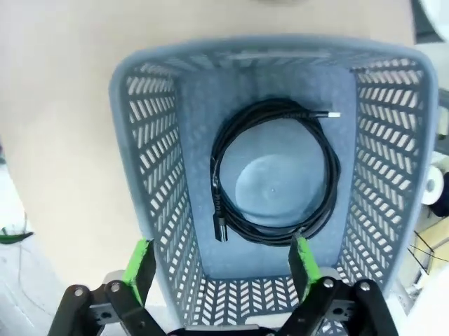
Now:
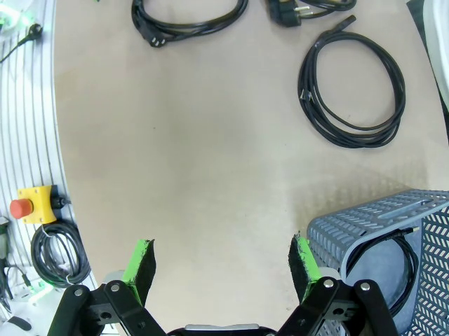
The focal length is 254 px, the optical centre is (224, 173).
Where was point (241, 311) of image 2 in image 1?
[109, 178]
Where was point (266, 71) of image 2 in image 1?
out of view
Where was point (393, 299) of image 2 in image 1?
[306, 215]
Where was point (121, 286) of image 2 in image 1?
on the gripper
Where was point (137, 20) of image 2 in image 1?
out of view
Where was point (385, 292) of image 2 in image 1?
[293, 201]
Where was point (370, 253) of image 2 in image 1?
[266, 135]
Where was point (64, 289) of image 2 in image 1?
[2, 165]
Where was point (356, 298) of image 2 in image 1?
on the gripper
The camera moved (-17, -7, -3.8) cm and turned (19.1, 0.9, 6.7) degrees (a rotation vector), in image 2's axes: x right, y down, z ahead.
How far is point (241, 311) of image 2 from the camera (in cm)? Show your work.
Same point in image 1: (109, 178)
Lens distortion: too large to triangulate
Estimated depth ~ 31.9 cm
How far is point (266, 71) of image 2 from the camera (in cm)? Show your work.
Same point in image 1: out of view, so can't triangulate
Estimated depth ~ 30.1 cm
